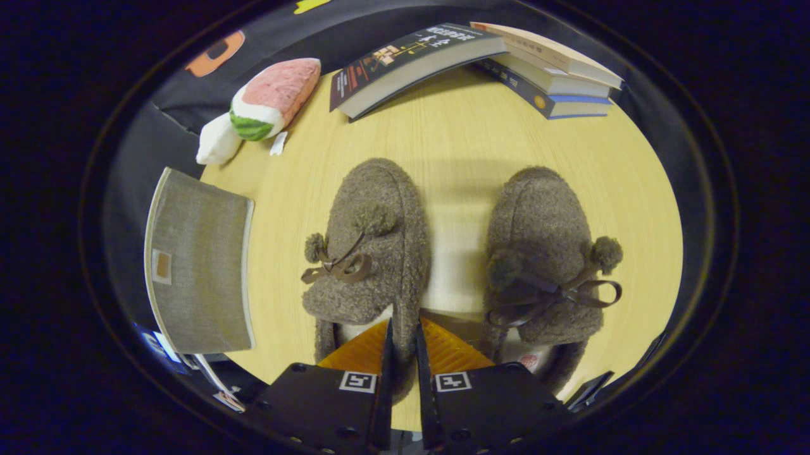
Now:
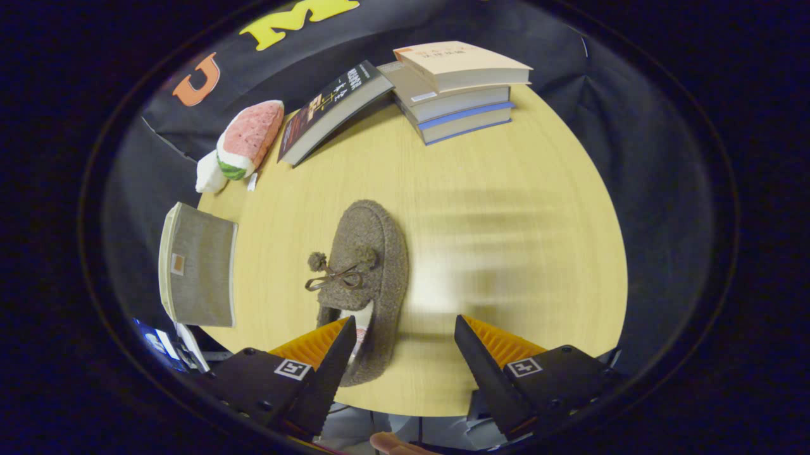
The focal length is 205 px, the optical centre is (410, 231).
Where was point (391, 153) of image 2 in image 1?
[510, 118]
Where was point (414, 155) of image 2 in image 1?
[538, 127]
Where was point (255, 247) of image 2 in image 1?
[286, 236]
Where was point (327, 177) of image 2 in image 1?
[420, 134]
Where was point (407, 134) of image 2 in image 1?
[518, 102]
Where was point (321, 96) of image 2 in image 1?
[395, 46]
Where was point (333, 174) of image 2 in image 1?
[429, 131]
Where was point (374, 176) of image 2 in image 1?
[500, 142]
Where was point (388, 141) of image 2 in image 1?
[498, 105]
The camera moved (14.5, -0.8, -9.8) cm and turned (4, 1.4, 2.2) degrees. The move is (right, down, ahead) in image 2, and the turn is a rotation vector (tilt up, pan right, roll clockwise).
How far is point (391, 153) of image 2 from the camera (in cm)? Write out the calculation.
Match in image 1: (510, 118)
Lens distortion: too large to triangulate
Depth: about 30.7 cm
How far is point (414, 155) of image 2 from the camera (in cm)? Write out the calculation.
Match in image 1: (538, 127)
Lens distortion: too large to triangulate
Depth: about 29.6 cm
